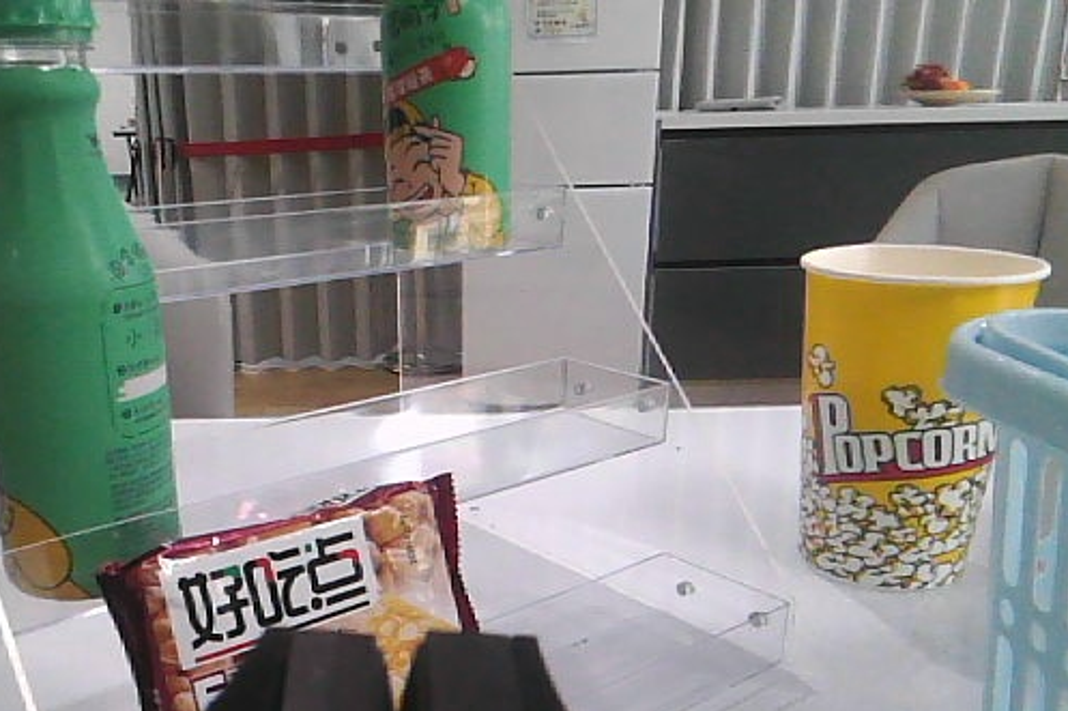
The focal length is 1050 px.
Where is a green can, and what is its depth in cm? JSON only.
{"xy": [445, 48], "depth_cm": 50.6}
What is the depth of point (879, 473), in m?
0.567
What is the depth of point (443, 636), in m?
0.110
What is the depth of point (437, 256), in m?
0.517
